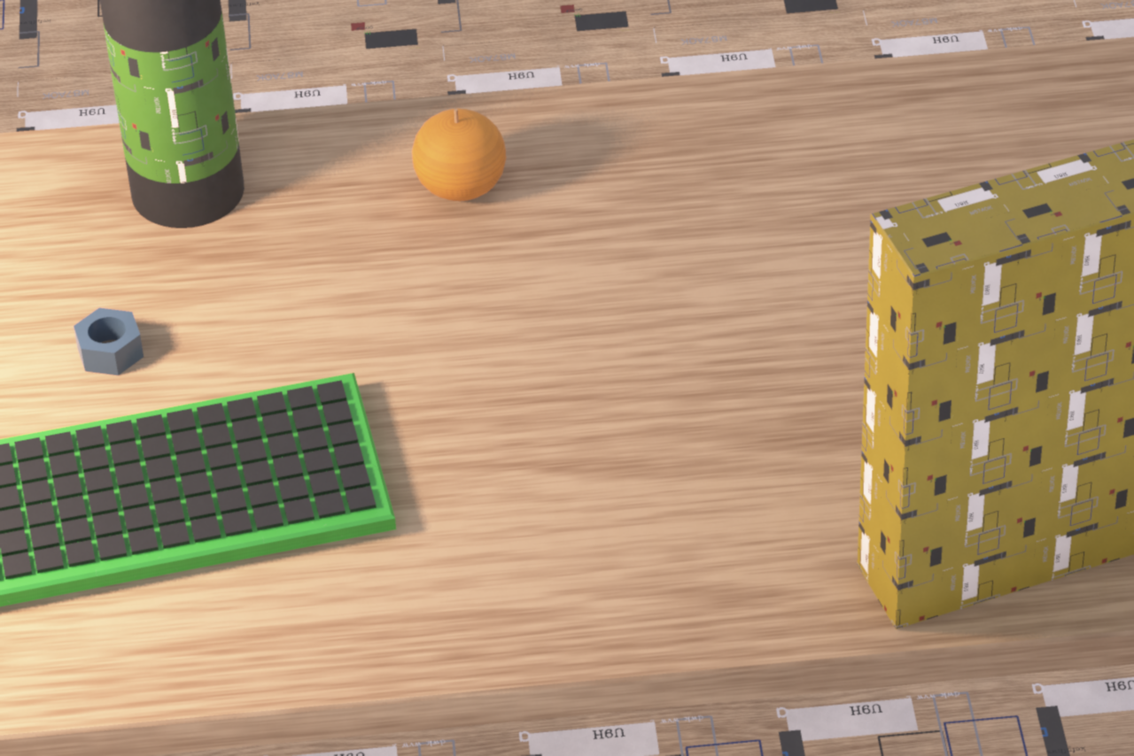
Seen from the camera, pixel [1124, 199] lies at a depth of 1.89 m.
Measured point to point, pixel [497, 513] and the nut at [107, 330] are 0.30 m apart.
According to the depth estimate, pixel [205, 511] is 2.11 m from the camera.
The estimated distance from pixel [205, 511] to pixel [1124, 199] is 0.59 m.
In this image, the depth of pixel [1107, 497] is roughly 2.04 m.
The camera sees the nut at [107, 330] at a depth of 2.24 m.
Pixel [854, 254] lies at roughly 2.28 m from the camera.
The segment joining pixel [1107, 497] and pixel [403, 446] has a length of 0.44 m.
